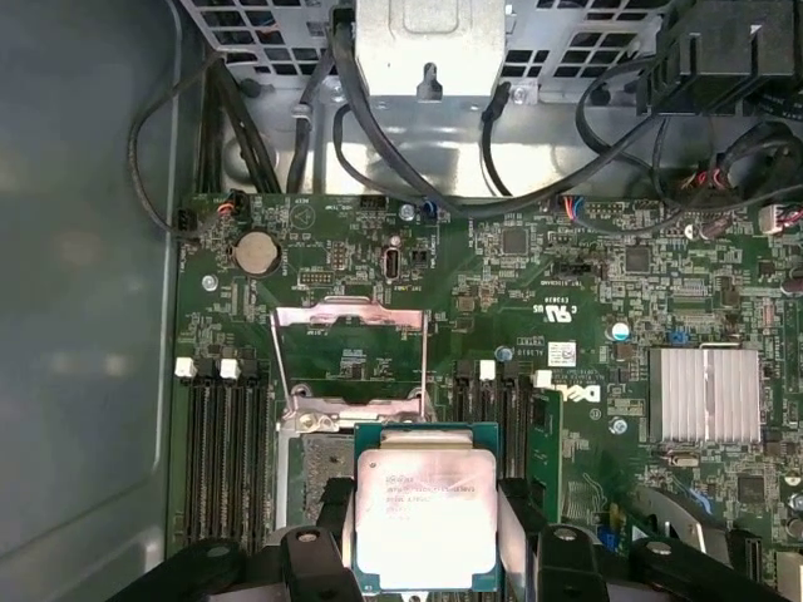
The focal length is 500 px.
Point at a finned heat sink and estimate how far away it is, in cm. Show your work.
Pixel: (703, 395)
Edge pixels: (650, 395), (759, 395)
Size in pixels = 759 - 650 = 109 px
Actual size ≈ 4.6 cm
Depth = focal length · actual size / size in pixels = 500 · 4.6 / 109 = 21.1 cm
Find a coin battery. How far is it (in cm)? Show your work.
Pixel: (257, 251)
Edge pixels: (241, 237), (273, 269)
Size in pixels = √((273 - 241)² + (269 - 237)²) = 45 px
Actual size ≈ 2.2 cm
Depth = focal length · actual size / size in pixels = 500 · 2.2 / 45 = 24.4 cm
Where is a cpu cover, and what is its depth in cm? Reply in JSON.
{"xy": [353, 312], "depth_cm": 23.6}
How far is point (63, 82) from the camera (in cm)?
16.2
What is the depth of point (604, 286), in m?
0.235
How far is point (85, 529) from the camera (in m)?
0.180
